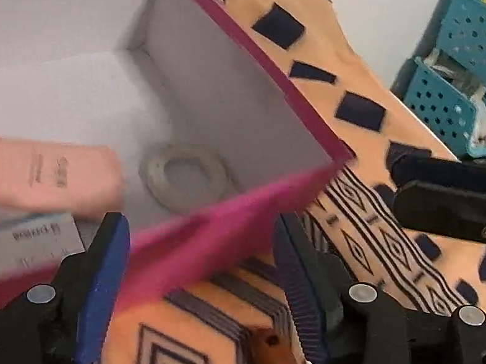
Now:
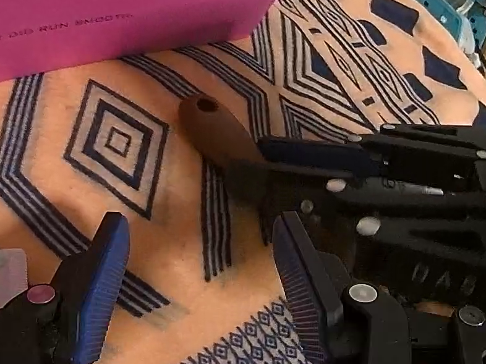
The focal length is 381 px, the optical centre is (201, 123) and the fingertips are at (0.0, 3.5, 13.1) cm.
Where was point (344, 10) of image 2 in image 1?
[360, 178]
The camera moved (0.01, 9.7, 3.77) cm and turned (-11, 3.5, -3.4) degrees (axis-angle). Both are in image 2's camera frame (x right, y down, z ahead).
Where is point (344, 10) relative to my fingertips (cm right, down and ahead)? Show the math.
In image 1: (360, 178)
Lens distortion: too large to triangulate
Depth ≈ 31.8 cm
Right of the camera ≈ 13.0 cm
Down from the camera ≈ -10.3 cm
From the fingertips = (right, down, depth) - fingertips = (13.0, -10.3, 31.8) - (0.0, 3.5, 13.1) = (13.0, -13.8, 18.7) cm
Is that point where the fingertips would close? no
